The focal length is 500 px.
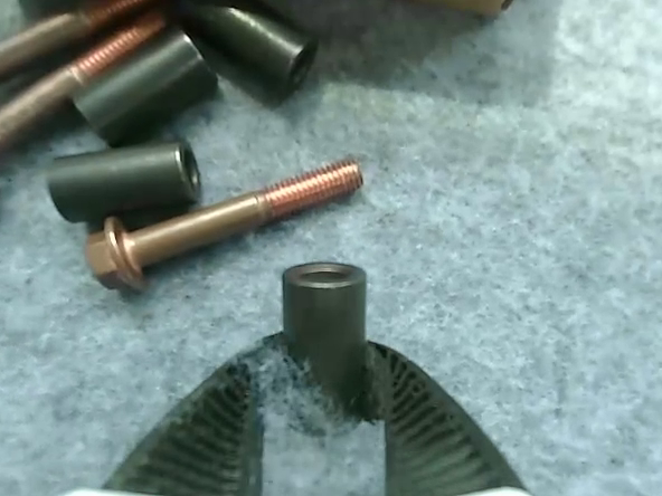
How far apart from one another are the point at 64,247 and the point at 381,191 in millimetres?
90

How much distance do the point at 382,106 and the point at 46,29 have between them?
93 mm

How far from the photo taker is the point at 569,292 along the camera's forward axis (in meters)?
0.145

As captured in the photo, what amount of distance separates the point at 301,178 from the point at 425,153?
0.123 ft

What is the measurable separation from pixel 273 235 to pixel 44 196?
0.064 metres

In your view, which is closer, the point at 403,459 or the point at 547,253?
the point at 403,459

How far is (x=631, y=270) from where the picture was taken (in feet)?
0.479

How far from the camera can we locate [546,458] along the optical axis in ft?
0.465

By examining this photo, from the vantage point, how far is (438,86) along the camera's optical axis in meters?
0.149

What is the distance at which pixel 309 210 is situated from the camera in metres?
0.146

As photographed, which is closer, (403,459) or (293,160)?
(403,459)

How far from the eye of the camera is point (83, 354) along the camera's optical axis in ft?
0.467

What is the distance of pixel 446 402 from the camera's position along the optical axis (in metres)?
0.099

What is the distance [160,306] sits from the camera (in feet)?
0.471

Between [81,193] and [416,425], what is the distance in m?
0.099

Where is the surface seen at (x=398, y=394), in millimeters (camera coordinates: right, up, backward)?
(14, -31, -104)

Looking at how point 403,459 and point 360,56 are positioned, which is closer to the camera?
point 403,459

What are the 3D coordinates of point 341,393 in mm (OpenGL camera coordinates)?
(2, -31, -106)

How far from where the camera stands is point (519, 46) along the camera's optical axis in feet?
0.492

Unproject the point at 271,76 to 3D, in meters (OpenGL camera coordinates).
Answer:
(-0.016, 0.046, -0.137)
